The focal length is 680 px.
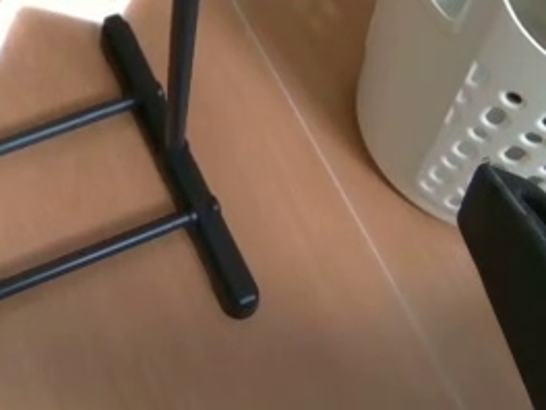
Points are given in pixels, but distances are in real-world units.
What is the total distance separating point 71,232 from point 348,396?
35.9 cm

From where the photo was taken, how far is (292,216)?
82.3 centimetres

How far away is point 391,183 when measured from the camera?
83.6cm

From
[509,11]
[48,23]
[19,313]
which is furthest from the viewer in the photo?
[48,23]

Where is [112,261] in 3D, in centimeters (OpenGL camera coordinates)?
(-18.6, -6.5, -76.4)

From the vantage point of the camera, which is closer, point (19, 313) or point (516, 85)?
point (516, 85)

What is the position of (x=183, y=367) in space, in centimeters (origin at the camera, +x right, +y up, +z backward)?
(-10.0, -17.6, -72.8)

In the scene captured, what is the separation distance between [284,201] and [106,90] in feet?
0.874

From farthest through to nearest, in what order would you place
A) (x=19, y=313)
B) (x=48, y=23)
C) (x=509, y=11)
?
(x=48, y=23)
(x=19, y=313)
(x=509, y=11)

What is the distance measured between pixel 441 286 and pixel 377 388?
14.4 cm

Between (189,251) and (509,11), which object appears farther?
(189,251)

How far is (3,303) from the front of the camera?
72.3 centimetres

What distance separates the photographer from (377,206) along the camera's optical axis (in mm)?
846

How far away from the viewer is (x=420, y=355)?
778 mm

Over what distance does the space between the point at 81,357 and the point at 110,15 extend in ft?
1.453

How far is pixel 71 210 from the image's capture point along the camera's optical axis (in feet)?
2.554

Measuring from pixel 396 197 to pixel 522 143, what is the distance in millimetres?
241

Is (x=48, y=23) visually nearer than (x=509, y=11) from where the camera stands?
No

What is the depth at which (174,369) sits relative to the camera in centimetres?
72.6

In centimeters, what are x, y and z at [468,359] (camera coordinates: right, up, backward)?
(21.0, -17.0, -78.6)

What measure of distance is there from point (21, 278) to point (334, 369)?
1.169ft

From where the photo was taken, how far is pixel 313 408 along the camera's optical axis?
0.734 m

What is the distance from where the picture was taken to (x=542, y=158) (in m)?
0.630
